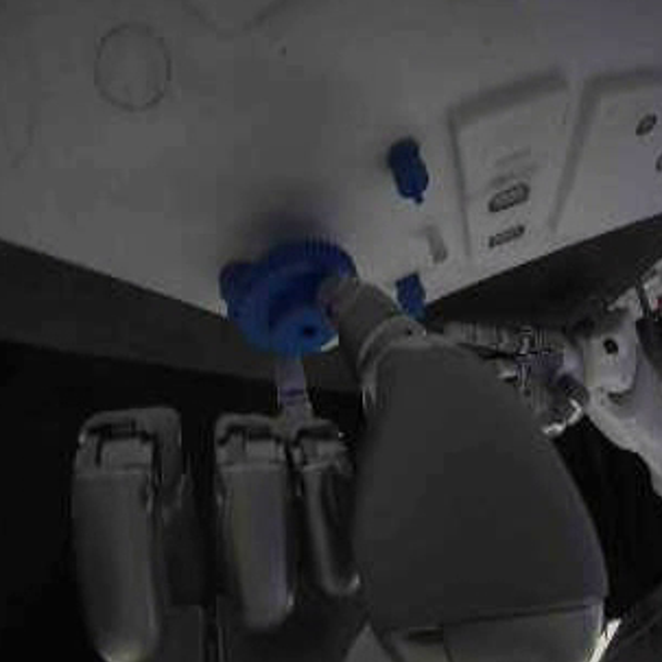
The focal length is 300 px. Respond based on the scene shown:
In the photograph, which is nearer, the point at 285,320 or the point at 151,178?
the point at 151,178

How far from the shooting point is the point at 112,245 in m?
0.12

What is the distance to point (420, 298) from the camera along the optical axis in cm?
20.9

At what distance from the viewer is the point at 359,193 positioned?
0.14 meters

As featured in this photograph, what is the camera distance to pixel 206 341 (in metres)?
0.24

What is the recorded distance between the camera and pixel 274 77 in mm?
82

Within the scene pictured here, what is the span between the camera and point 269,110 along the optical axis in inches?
3.61

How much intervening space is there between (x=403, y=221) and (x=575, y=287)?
1.120ft

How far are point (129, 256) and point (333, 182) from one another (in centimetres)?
10.0

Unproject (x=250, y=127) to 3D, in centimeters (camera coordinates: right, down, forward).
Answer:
(-2.9, -5.7, 9.5)

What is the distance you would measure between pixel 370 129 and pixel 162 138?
75mm

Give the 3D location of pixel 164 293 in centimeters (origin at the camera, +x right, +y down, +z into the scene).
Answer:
(-9.6, -1.9, 15.8)

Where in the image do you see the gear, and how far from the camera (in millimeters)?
[287, 296], 139 millimeters

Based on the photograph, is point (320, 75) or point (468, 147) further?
point (468, 147)

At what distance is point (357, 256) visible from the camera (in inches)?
7.14

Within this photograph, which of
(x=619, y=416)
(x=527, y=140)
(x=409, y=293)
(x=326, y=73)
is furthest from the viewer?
(x=619, y=416)

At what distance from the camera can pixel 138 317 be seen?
0.18 m

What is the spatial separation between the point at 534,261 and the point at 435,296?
0.332ft
